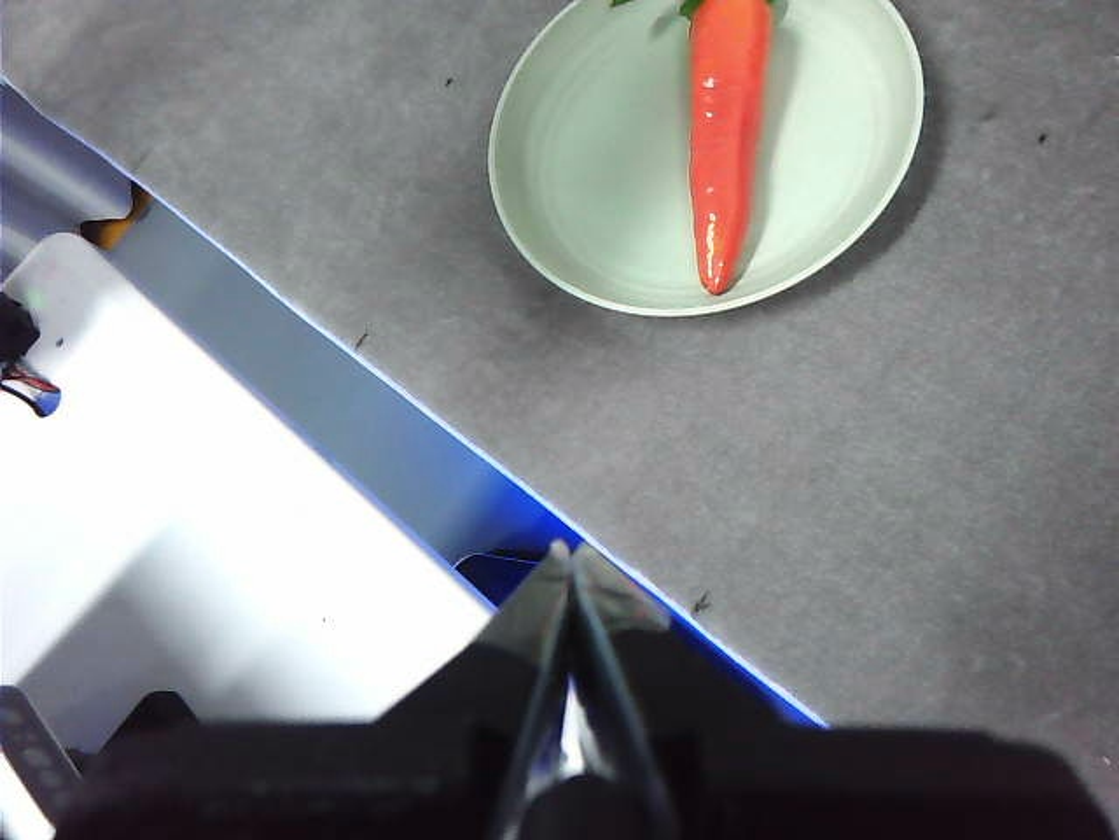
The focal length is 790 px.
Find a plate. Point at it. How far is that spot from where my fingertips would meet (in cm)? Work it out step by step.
Where the fingertips would meet: at (572, 569), depth ≈ 13.4 cm
Plate: at (604, 158), depth ≈ 40.1 cm
Forward = object depth − fingertip depth = 40.1 − 13.4 = 26.7 cm
Right of the fingertips ≈ 1.6 cm
Down from the fingertips ≈ -15.8 cm
Total distance = √(forward² + right² + down²) = √(26.7² + 1.6² + (-15.8)²) = 31.1 cm
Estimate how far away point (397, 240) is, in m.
0.423
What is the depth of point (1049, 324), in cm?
31.7
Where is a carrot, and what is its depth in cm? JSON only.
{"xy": [726, 142], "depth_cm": 34.8}
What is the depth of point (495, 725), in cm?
7.7
